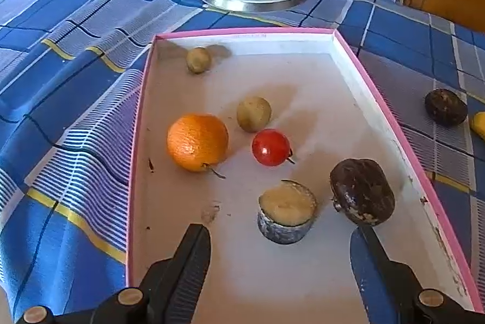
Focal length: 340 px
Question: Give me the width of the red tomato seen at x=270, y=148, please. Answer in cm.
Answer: Approximately 2.5 centimetres

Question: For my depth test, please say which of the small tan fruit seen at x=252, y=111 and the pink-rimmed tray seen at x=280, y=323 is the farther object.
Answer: The small tan fruit

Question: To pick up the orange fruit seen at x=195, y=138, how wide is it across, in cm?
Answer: Approximately 4.0 centimetres

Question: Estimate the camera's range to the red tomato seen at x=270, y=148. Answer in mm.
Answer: Approximately 225 millimetres

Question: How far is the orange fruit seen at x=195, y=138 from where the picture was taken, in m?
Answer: Approximately 0.206 metres

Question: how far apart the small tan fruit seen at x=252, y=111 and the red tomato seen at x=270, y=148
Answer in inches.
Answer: Approximately 1.5 inches

